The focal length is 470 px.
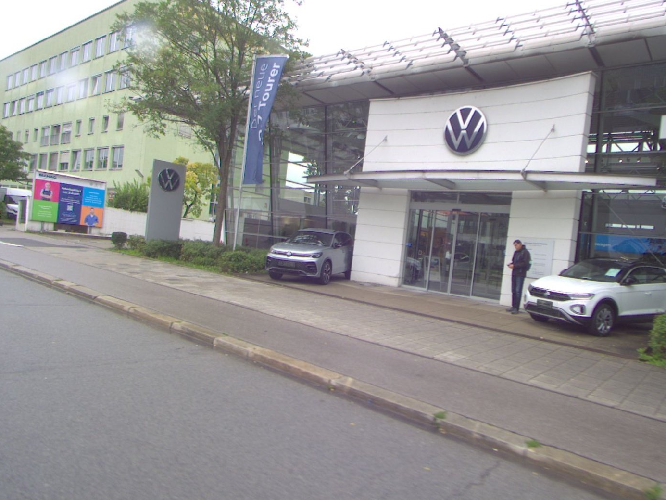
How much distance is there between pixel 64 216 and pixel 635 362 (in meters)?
29.2

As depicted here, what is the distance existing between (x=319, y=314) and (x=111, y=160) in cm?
3834

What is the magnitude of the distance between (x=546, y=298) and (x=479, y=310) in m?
2.05

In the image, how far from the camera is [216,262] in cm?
1709

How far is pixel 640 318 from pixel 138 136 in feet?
124

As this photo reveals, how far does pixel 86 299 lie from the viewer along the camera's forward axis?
973 cm

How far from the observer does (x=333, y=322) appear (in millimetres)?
8874

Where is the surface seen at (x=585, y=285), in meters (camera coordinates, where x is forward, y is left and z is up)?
(9.45, -5.23, -0.70)

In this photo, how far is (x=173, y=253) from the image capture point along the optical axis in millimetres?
19001

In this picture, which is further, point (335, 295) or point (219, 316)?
point (335, 295)

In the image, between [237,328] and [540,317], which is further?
[540,317]

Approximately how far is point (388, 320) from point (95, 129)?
4283cm

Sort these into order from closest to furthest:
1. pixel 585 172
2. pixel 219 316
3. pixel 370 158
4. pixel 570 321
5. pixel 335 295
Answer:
pixel 219 316
pixel 570 321
pixel 585 172
pixel 335 295
pixel 370 158

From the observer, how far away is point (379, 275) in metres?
15.8

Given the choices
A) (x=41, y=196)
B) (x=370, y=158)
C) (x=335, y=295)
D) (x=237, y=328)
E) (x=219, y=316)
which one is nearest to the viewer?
(x=237, y=328)

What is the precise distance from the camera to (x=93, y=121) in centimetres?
4550

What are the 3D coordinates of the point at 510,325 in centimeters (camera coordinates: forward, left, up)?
(991, -382, -155)

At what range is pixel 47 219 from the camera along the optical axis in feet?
90.7

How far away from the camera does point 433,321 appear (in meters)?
9.79

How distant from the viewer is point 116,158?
42.3 meters

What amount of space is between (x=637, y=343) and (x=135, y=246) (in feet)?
63.3

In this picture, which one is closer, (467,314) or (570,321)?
(570,321)

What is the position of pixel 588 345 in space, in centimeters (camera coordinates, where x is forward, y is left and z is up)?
(837, -471, -170)
